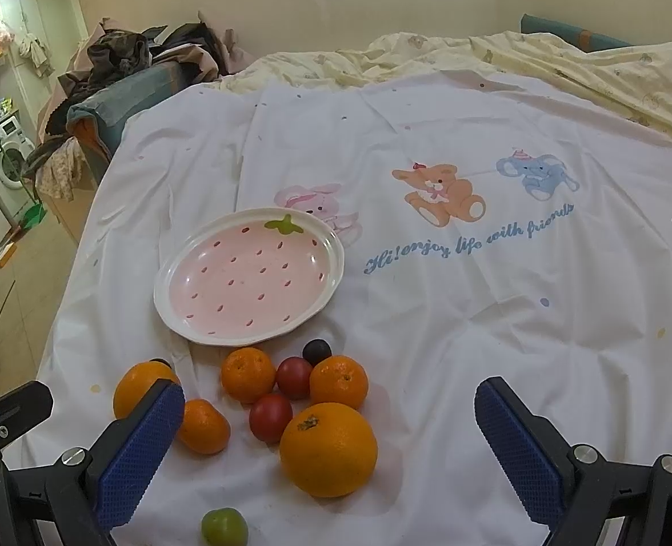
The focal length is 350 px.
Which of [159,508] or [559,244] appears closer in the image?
[159,508]

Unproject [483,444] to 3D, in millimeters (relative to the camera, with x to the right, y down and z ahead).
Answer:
(97, 112, 197)

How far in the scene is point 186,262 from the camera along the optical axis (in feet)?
1.22

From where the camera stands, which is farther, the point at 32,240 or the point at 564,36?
the point at 32,240

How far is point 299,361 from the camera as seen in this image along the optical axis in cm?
26.7

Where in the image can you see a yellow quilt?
[658, 89]

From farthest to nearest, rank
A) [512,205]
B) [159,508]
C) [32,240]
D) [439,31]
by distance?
1. [32,240]
2. [439,31]
3. [512,205]
4. [159,508]

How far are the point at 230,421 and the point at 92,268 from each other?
0.28 meters

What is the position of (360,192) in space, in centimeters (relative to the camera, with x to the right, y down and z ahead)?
(3.1, -10.2, 44.1)

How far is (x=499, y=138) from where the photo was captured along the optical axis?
50.9cm

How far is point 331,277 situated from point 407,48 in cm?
103.4

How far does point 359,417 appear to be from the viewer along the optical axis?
0.20 m

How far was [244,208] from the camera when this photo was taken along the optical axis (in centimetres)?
44.9

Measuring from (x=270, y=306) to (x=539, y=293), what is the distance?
0.26 metres

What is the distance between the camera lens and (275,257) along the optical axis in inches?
15.22

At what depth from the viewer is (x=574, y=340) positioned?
9.78 inches

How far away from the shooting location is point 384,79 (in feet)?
2.81

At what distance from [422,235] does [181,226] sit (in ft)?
0.99

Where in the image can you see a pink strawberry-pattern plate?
(328, 244)
